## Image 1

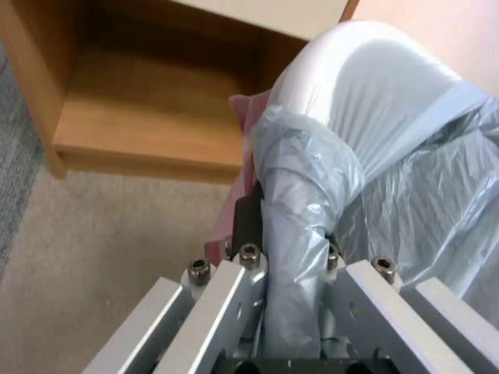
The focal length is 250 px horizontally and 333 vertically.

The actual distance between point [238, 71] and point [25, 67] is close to 401 mm.
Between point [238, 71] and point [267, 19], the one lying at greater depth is point [238, 71].
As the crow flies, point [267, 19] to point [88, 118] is 328 mm.
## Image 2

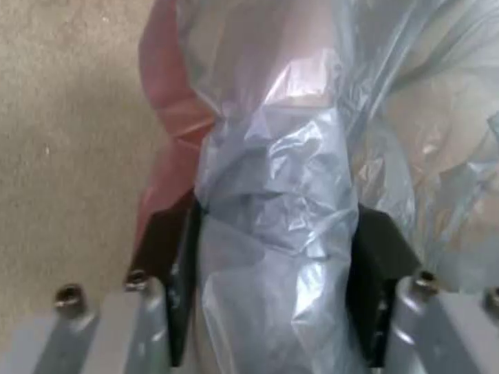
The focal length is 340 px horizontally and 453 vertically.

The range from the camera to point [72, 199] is 313 mm.
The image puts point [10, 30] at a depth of 323 mm.
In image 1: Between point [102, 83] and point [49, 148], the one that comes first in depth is point [49, 148].
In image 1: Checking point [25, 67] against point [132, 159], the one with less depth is point [25, 67].
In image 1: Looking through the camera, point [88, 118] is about 430 mm away.
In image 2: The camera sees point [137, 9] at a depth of 366 mm.
